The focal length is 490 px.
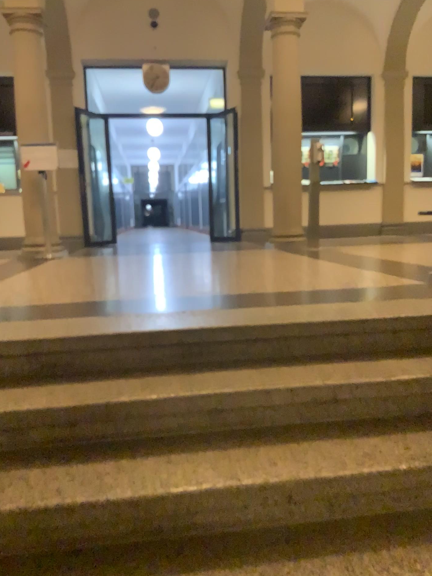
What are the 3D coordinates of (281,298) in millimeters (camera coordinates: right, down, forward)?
(319, 53, 2398)

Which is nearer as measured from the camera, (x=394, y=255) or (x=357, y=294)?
(x=357, y=294)

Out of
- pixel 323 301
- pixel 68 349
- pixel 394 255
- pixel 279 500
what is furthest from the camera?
pixel 394 255

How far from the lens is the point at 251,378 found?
5.77 feet

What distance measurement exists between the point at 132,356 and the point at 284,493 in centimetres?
83

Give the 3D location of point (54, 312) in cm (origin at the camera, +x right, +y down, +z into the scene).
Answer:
(-76, 12, 232)

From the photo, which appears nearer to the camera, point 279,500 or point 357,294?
point 279,500

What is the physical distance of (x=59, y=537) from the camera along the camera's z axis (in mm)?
1349

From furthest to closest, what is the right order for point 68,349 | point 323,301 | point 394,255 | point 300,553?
point 394,255 > point 323,301 > point 68,349 > point 300,553

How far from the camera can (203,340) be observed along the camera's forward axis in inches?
78.7

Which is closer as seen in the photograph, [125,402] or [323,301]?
[125,402]

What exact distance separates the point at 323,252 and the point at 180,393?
3.06 m

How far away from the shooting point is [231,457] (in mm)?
1516

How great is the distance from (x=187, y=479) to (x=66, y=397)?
0.53 metres

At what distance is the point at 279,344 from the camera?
2.05 meters

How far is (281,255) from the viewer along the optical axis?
4.46 metres

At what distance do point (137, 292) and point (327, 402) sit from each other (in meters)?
1.39

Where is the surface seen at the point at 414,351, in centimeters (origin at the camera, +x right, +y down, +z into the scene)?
(82, 26, 203)

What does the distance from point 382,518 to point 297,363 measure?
0.65m

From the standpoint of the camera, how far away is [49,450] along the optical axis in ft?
5.25

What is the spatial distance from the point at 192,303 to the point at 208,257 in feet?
6.91

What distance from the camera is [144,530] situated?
4.52 ft

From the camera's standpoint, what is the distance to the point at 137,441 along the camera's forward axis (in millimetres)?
1644
